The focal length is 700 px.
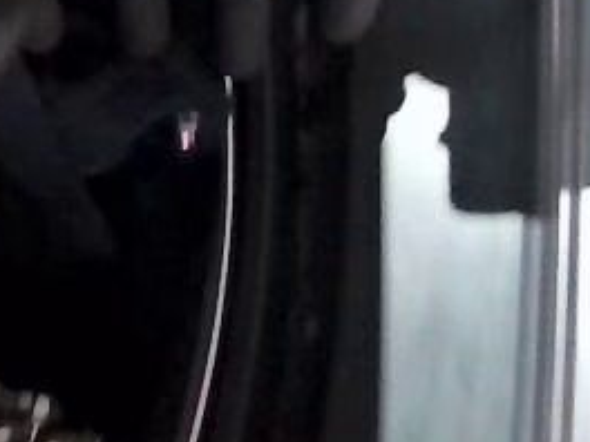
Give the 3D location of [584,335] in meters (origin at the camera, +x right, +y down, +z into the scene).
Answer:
(0.058, 0.024, 0.161)

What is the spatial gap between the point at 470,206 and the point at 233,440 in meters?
0.075

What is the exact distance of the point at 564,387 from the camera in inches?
6.28

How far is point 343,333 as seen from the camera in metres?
0.163

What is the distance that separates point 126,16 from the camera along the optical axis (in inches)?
5.35

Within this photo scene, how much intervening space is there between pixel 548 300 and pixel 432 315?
2.3cm

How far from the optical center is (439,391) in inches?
6.23

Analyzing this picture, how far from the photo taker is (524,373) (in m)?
0.159

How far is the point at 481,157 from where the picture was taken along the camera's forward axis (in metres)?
0.162

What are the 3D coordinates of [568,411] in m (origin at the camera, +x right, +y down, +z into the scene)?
(0.054, 0.039, 0.160)

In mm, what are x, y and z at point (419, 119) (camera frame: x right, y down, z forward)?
(26, -22, 161)

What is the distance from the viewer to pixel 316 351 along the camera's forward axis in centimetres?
16.6

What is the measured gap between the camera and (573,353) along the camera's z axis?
0.160 metres

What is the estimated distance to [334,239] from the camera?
0.544 feet
